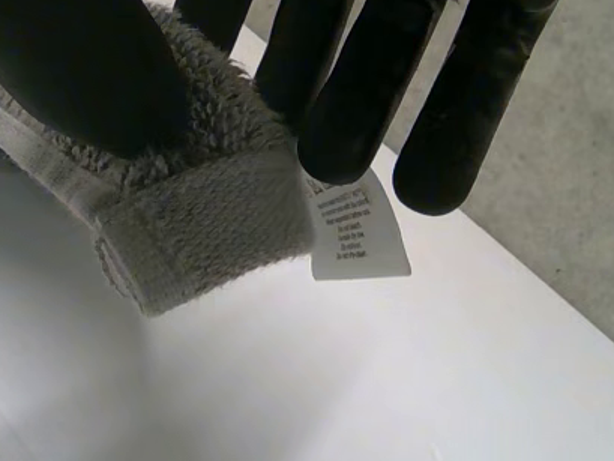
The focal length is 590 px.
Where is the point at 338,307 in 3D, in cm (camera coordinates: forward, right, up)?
(38.2, 1.9, -4.8)

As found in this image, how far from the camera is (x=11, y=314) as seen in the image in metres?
0.234

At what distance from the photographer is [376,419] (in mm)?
325

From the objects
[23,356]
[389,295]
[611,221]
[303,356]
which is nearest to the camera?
[23,356]

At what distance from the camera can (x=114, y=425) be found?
0.753 feet

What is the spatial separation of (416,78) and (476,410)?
0.390 m

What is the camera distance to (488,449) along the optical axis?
0.365 metres

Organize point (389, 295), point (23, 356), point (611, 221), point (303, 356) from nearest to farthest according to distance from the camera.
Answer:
1. point (23, 356)
2. point (303, 356)
3. point (389, 295)
4. point (611, 221)

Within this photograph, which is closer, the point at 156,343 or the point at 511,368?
the point at 156,343

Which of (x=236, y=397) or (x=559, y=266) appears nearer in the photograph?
(x=236, y=397)

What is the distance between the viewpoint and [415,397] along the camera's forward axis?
0.359m

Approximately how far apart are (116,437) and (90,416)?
1.3 cm

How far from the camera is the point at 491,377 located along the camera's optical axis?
1.409 ft

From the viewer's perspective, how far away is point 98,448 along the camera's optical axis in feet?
0.722

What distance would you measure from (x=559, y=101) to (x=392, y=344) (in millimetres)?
356

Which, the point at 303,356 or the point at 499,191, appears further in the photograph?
the point at 499,191

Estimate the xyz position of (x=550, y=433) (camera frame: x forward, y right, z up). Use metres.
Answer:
(0.423, 0.163, -0.136)

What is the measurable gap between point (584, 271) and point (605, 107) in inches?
6.57

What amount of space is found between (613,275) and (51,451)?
0.577 m

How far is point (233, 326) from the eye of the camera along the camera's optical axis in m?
0.309

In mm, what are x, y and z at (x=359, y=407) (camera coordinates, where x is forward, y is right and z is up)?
(324, 27, -94)

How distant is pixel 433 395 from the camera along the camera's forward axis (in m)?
0.372

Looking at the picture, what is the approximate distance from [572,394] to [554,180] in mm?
230
